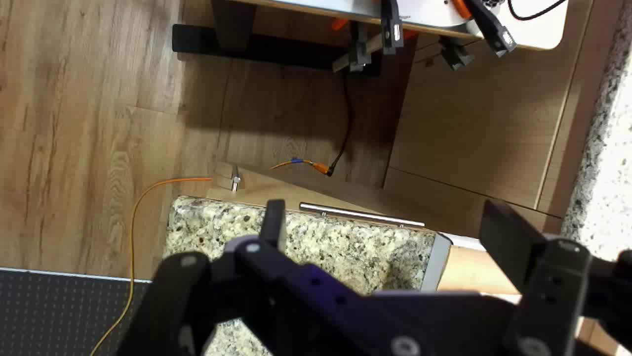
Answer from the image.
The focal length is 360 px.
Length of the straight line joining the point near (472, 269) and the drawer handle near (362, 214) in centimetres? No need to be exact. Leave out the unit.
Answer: 16
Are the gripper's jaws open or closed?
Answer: Open
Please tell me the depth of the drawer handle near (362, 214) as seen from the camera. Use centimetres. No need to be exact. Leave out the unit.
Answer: 50
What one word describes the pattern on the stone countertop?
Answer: Speckled
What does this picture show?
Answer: A view from above of a kitchen-like area with stone counters, wooden cabinets, a wood-look floor, an orange cable, and a white tabletop with black clamps, with a black gripper in the foreground.
